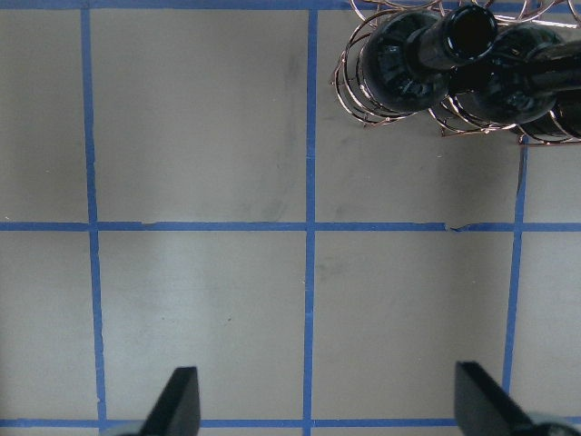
Looking at this photo, what's the depth of the spot at pixel (218, 33)? Tell me briefly.
Answer: 0.448 meters or so.
What is the direct line distance between the spot at pixel (106, 312) and the spot at pixel (77, 357)? Tell me briefly.
Answer: Estimated: 0.067 meters.
Can you tell how far the spot at pixel (360, 15) is from the camera? Tell me briefly.
Answer: Estimated at 0.437 meters.
